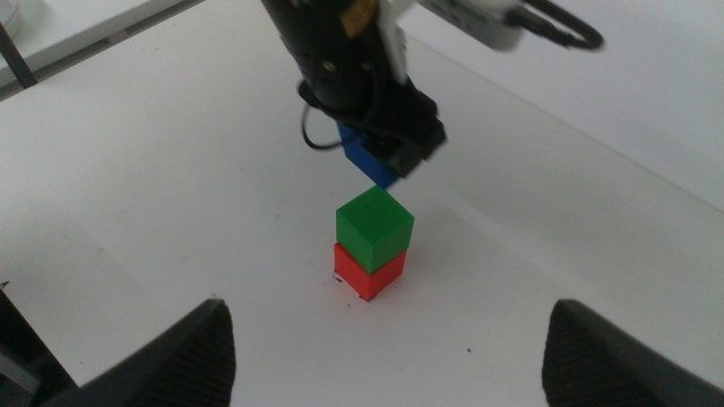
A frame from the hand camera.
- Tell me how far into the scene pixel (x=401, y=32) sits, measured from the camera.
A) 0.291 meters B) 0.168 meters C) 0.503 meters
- A)
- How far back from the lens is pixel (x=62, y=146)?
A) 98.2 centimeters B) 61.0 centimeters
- B)
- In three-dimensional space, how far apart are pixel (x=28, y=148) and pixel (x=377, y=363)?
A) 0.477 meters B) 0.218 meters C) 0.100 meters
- A)
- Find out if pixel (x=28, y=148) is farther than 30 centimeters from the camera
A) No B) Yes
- B)
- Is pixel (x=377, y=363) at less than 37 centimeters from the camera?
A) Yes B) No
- B)
